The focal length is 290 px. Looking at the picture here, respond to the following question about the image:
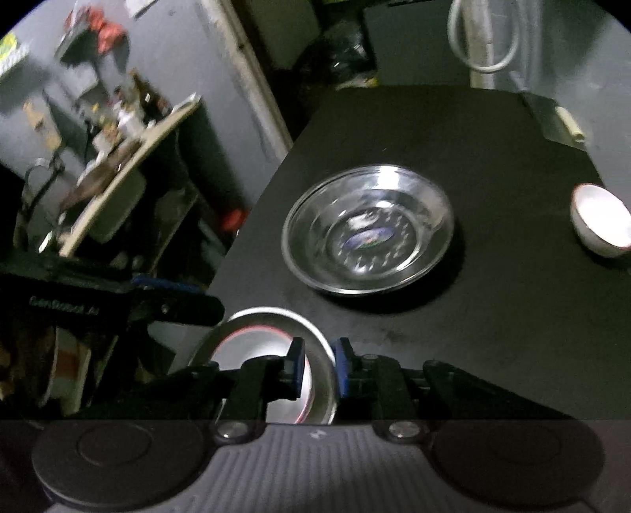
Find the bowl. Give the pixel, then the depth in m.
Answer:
(263, 343), 0.175 m

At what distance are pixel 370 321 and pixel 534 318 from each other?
0.148 metres

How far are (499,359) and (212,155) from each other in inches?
49.13

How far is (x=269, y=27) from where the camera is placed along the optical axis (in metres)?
1.325

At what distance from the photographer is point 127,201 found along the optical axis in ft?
2.767

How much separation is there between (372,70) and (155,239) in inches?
56.03

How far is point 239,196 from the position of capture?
4.306 feet

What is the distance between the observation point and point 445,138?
1.181 ft

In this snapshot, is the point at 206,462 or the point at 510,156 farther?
the point at 510,156

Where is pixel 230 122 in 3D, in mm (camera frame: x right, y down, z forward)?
(-340, -566, 961)

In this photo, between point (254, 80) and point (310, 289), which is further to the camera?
point (254, 80)

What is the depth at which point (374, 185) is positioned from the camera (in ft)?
1.007

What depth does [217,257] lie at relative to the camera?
1301 millimetres

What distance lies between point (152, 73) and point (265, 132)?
53.7 centimetres

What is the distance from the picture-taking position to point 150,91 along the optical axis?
838 mm

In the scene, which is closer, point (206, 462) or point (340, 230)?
point (206, 462)

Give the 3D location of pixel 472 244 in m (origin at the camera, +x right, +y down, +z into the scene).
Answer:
(0.147, -0.028, 0.256)

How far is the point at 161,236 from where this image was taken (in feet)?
3.505
